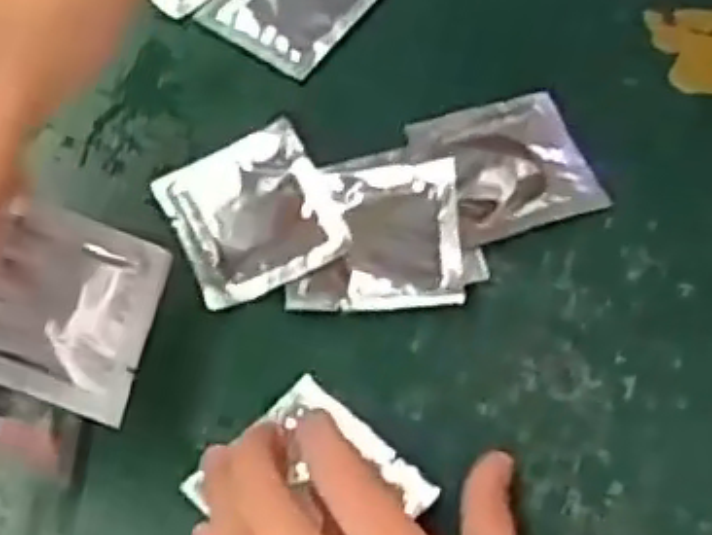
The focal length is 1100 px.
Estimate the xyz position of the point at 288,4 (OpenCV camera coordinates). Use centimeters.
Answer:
(-3.1, -12.2, 51.3)

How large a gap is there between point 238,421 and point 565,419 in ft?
0.402

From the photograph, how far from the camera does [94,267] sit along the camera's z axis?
1.273 ft

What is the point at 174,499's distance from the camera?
39.3 cm

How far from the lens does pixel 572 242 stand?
45.3 cm

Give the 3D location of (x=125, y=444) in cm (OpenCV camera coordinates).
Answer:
(-8.5, 6.5, 39.9)

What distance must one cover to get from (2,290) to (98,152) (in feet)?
0.390

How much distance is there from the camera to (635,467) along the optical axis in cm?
40.3

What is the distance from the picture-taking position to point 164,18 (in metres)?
0.505

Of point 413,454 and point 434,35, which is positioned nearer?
point 413,454

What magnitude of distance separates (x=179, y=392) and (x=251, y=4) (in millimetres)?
192

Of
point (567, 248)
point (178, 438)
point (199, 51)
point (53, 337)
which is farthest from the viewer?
point (199, 51)

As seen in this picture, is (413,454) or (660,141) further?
(660,141)

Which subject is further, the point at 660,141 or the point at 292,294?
the point at 660,141

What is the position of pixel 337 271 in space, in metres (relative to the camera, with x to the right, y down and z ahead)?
(-0.007, 0.002, 0.437)

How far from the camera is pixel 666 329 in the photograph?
1.412 feet

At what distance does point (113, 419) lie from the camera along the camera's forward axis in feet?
1.196

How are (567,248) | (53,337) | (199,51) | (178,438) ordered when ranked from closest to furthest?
(53,337)
(178,438)
(567,248)
(199,51)

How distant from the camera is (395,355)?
0.424 meters

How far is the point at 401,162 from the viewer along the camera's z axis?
0.461m

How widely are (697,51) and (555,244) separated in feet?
0.417

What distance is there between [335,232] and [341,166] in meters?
0.034

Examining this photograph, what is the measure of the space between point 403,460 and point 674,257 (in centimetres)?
14.2
